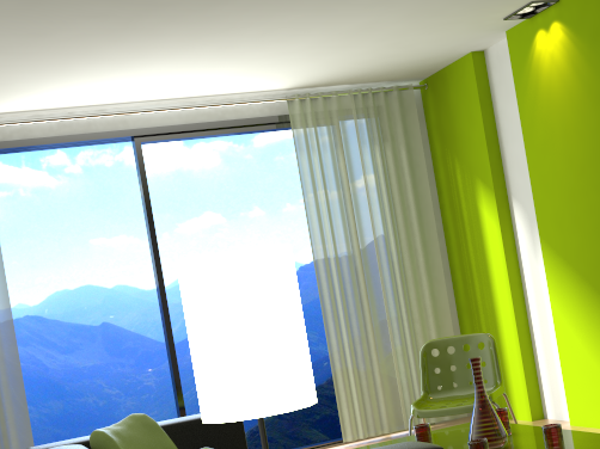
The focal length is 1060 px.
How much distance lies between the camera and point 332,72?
24.5ft

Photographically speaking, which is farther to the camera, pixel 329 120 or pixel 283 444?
pixel 283 444

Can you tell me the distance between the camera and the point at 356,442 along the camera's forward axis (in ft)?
25.4

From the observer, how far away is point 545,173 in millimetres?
6737

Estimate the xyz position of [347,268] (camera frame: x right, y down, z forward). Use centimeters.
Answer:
(35, 32, 780)

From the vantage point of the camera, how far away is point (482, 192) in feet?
24.8

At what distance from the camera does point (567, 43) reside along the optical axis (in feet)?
20.8

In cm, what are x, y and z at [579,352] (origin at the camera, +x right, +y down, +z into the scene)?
(178, 81, 661)

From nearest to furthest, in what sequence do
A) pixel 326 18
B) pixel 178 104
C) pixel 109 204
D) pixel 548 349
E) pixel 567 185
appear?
pixel 326 18 → pixel 567 185 → pixel 548 349 → pixel 178 104 → pixel 109 204

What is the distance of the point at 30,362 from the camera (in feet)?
43.1

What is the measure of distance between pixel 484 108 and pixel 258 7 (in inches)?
94.5

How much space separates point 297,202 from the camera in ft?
45.6

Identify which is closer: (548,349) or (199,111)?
(548,349)

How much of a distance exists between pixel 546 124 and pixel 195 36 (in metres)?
2.27

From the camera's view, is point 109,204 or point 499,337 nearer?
point 499,337

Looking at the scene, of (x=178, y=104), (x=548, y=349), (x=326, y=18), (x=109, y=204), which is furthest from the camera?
(x=109, y=204)

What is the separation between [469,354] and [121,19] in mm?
2615

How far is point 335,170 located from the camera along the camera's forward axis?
7868 mm

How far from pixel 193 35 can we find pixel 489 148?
2.47 meters

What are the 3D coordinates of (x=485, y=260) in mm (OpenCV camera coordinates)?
(1350, 263, 7631)

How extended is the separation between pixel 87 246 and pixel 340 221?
254 inches

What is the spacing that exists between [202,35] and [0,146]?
2027mm

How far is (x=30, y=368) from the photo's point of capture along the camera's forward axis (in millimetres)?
13115
